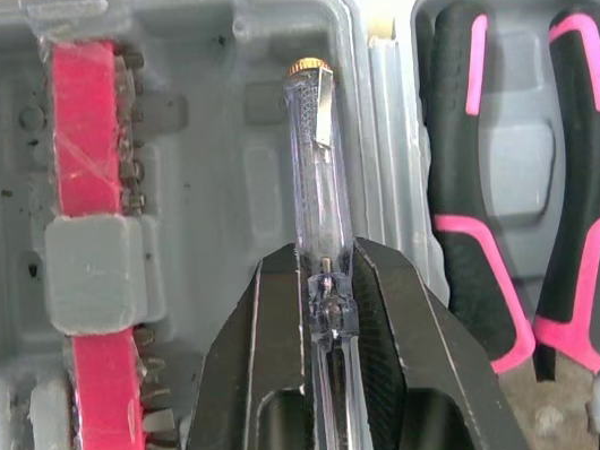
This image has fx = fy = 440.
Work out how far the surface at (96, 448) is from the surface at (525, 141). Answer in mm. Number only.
142
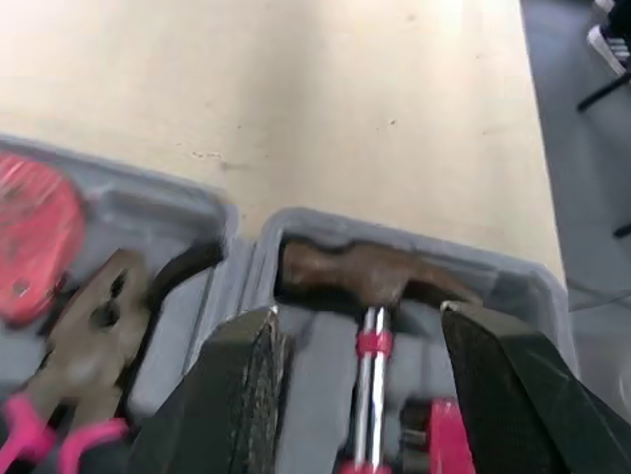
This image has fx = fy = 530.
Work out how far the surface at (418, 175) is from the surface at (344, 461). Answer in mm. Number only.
129
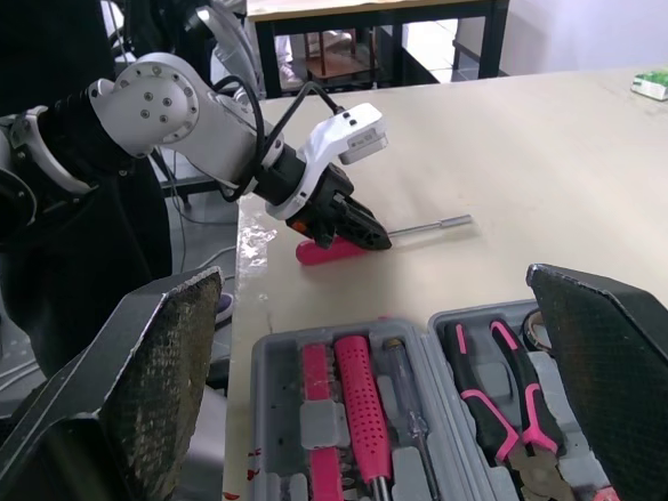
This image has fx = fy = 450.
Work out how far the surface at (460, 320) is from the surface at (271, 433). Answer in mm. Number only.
156
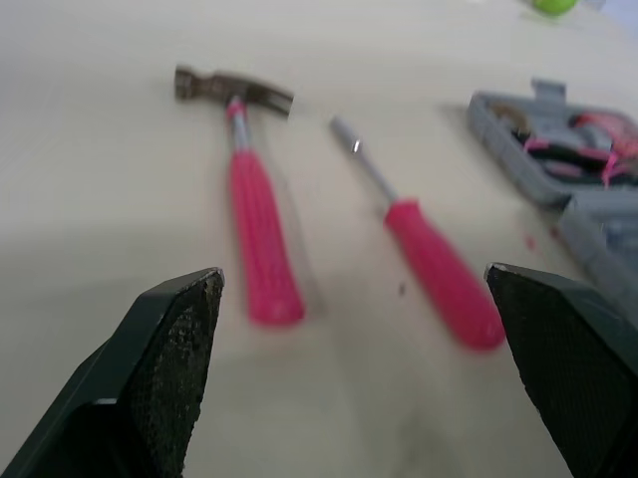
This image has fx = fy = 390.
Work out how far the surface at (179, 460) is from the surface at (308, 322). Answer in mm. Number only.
83
